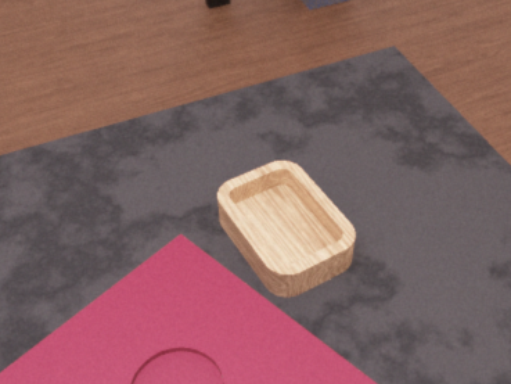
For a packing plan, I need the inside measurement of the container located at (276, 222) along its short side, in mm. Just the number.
52
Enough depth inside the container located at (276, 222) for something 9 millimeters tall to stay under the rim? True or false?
true
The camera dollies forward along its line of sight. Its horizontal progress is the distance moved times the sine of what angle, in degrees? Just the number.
43
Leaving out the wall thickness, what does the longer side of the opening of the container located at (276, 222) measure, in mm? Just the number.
81
